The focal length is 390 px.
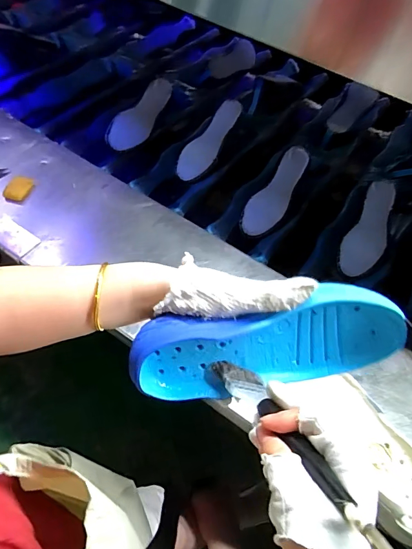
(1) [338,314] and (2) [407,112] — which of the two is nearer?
(1) [338,314]

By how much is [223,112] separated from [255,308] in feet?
2.173

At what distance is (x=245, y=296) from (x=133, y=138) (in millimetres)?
656

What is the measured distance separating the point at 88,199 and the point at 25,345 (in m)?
0.418

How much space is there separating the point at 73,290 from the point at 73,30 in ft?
3.793

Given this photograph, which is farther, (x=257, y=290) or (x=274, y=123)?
(x=274, y=123)

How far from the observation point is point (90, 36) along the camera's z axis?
1.171 meters

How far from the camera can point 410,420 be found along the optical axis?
52.7 centimetres

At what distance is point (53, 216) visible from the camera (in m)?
0.687

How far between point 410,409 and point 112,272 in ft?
1.499

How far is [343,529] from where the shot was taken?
22.3 centimetres

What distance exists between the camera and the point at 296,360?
1.159ft

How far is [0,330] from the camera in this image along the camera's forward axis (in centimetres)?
32.4

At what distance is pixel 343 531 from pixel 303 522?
0.024 meters

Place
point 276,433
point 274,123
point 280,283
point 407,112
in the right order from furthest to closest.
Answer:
point 407,112 > point 274,123 > point 280,283 > point 276,433

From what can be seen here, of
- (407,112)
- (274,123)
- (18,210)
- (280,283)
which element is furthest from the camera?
(407,112)

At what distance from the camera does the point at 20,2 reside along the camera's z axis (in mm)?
1277

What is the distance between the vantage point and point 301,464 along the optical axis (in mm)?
250

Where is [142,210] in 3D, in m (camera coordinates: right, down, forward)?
(-0.116, -0.117, 0.703)

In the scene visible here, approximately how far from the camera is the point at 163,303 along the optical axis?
12.58 inches

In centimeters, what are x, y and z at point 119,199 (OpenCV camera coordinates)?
(-16.0, -13.8, 71.1)

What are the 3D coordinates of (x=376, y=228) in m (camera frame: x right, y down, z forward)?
(0.320, -0.086, 0.729)
